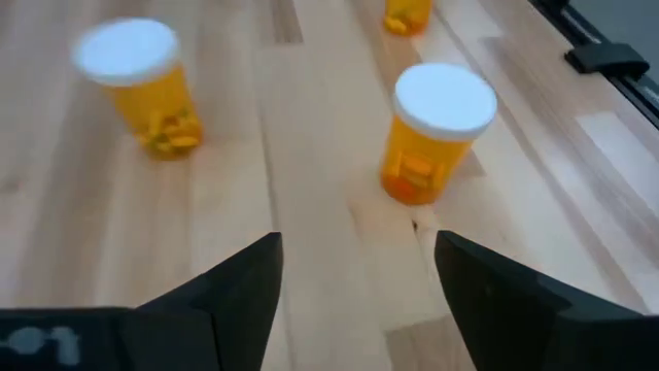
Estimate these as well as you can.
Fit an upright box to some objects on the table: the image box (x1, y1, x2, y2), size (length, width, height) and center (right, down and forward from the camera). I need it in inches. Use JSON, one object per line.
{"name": "orange pill bottle", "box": [381, 64, 497, 205], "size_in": [1.7, 1.6, 2.6], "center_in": [2.0, -0.9, 7.0]}

